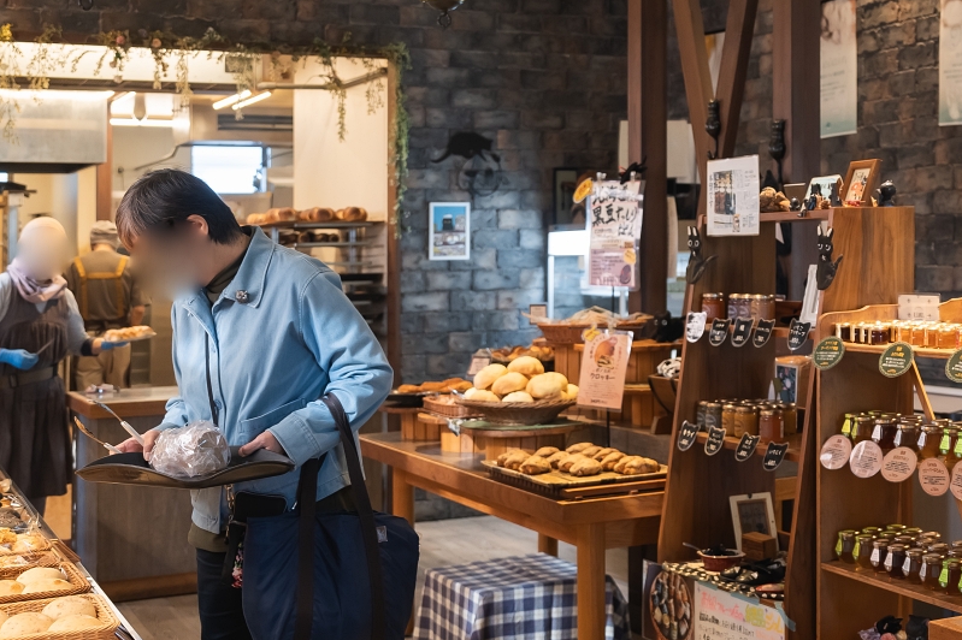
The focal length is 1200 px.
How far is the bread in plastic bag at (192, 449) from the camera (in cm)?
244.5
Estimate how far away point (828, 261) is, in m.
3.37
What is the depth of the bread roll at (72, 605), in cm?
235.2
